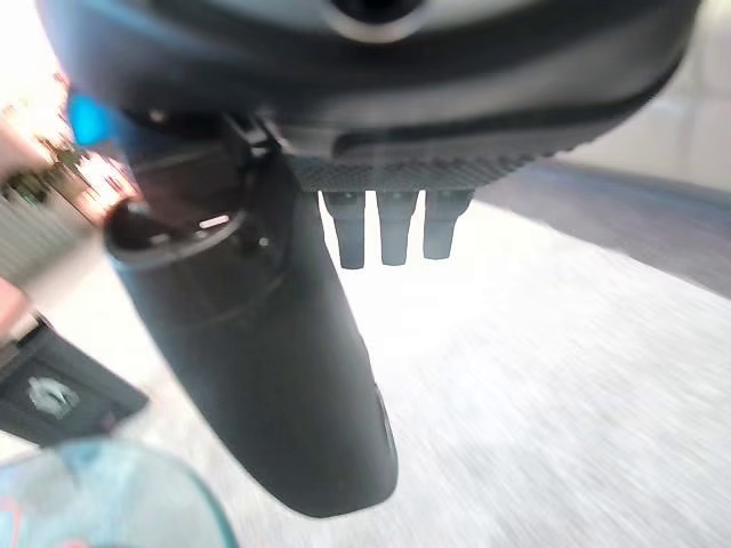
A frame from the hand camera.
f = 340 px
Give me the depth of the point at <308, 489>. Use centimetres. Roughly 7.6 centimetres from the viewpoint.
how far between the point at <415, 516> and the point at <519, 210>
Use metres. I get 0.665 metres.
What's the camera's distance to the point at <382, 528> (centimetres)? Roughly 45.9 centimetres from the viewpoint.
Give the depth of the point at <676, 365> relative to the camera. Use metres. It's roughly 0.421 metres from the lens.
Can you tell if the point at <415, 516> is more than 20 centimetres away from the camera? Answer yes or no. yes
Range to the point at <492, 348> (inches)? About 22.4 inches from the camera.
